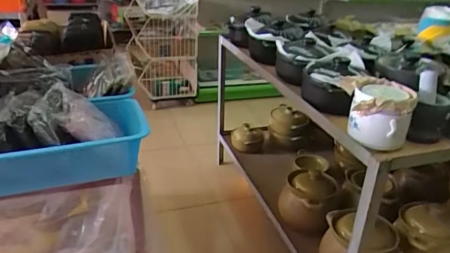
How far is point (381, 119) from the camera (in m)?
0.925
